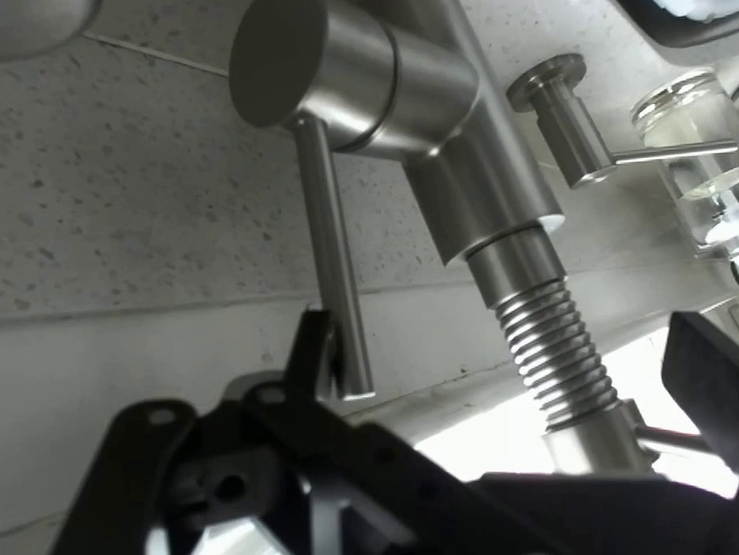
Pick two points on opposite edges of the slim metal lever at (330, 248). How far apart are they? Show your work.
Real span ≈ 8.0 cm
Endpoints: (308, 118), (357, 399)
Apparent span = √((357 - 308)² + (399 - 118)²) = 285 px
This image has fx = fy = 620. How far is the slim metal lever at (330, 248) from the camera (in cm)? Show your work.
Distance = focal length · real span / apparent span = 620 · 8.0 / 285 = 17.4 cm
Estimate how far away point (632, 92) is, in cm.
45.8
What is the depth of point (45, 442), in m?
0.151
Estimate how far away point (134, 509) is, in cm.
8.4
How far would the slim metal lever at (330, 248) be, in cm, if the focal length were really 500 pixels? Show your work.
Distance = focal length · real span / apparent span = 500 · 8.0 / 285 = 14.0 cm
